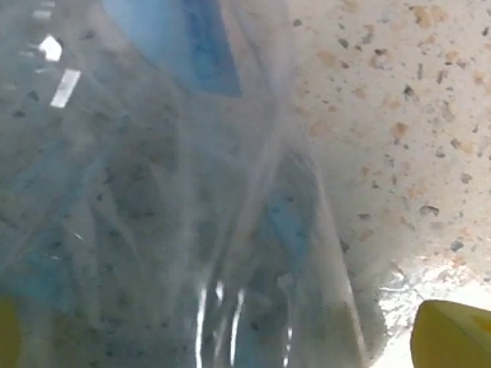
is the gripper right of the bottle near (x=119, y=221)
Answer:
yes
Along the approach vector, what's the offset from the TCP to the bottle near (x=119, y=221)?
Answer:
16 millimeters
